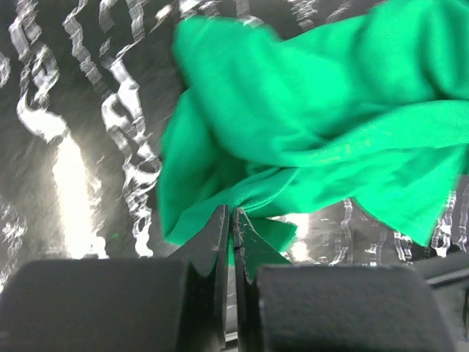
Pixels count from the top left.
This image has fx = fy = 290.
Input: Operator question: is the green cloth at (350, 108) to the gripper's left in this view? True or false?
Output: false
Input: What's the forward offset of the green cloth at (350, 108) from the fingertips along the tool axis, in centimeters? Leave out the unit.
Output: 15.0
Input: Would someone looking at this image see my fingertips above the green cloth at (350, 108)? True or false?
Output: false
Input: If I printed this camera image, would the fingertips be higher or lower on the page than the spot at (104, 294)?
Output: higher
